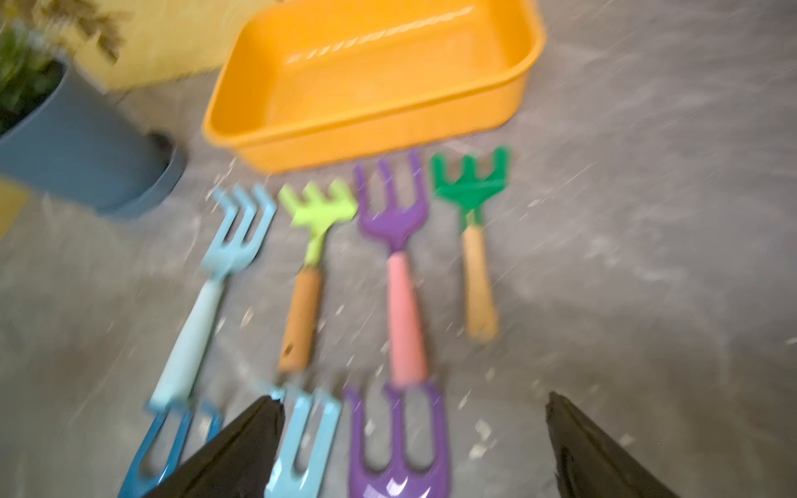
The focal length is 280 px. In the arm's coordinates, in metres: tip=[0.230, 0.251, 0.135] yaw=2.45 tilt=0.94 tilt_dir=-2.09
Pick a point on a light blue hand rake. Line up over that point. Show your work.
Light blue hand rake: pixel (228, 256)
Spot straight below the gripper: (442, 405)
Offset right in the picture: about -0.221 m
Offset up in the picture: about 0.129 m
Picture right, in the arm's axes = (cos(yaw), sin(yaw)) = (cos(2.45), sin(2.45)) = (-0.770, 0.638)
Picture up, in the arm's axes = (-sin(yaw), cos(yaw)) = (-0.638, -0.770)
Move = offset right * picture right + offset up * picture up = -0.221 * (-0.770, 0.638) + 0.129 * (-0.638, -0.770) = (0.088, -0.240) m
New position = tip + move = (0.230, 0.251) + (0.088, -0.240) = (0.318, 0.011) m
Length of the move = sqrt(0.088^2 + (-0.240)^2) = 0.256 m
Already lined up (within 0.02 m)? 0.256 >= 0.02, so no
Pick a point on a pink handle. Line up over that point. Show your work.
Pink handle: pixel (408, 355)
Spot straight below the gripper: (442, 405)
Offset right in the picture: about -0.023 m
Offset up in the picture: about 0.032 m
Picture right, in the arm's axes = (cos(yaw), sin(yaw)) = (cos(2.45), sin(2.45)) = (-0.770, 0.638)
Picture up, in the arm's axes = (-sin(yaw), cos(yaw)) = (-0.638, -0.770)
Move = offset right * picture right + offset up * picture up = -0.023 * (-0.770, 0.638) + 0.032 * (-0.638, -0.770) = (-0.003, -0.039) m
New position = tip + move = (0.230, 0.251) + (-0.003, -0.039) = (0.227, 0.212) m
Length of the move = sqrt((-0.003)^2 + (-0.039)^2) = 0.039 m
Already lined up (within 0.02 m)? 0.039 >= 0.02, so no
